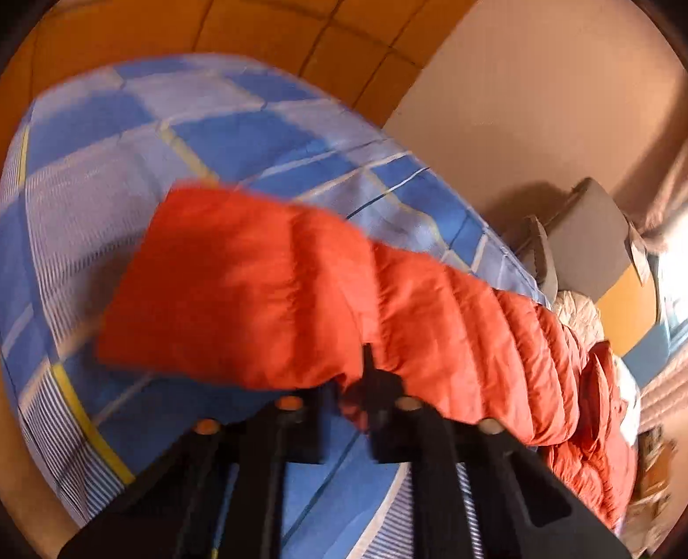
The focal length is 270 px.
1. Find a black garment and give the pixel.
Not visible
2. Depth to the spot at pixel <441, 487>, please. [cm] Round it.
4
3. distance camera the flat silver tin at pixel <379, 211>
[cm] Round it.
No flat silver tin in this image
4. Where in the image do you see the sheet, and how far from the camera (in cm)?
<125, 176>, 13 cm
